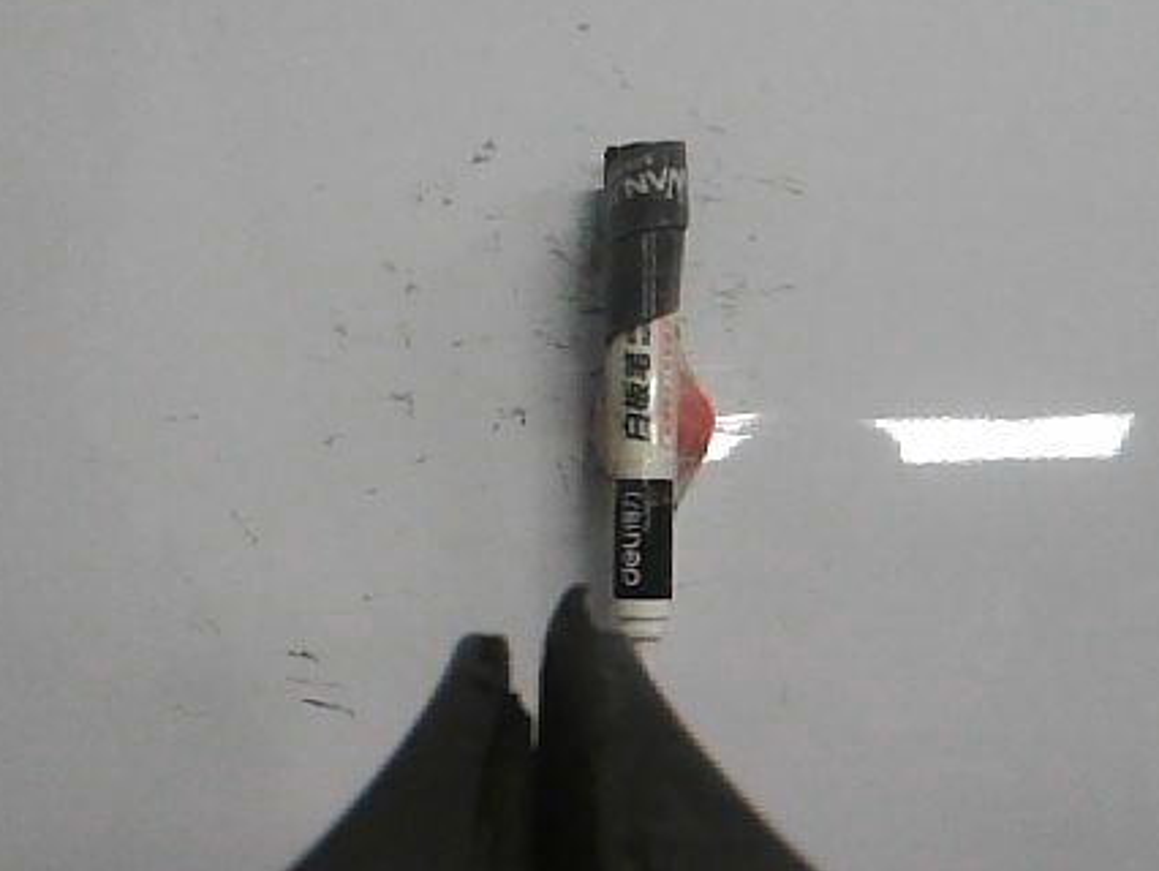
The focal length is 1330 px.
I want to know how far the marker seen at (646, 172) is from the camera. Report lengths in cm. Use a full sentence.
In this image, the depth of the marker seen at (646, 172) is roughly 31.1 centimetres.
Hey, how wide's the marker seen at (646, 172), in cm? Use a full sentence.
The width of the marker seen at (646, 172) is 1.8 centimetres.
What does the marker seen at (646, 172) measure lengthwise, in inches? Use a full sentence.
A ruler laid along the marker seen at (646, 172) would read about 4.6 inches.
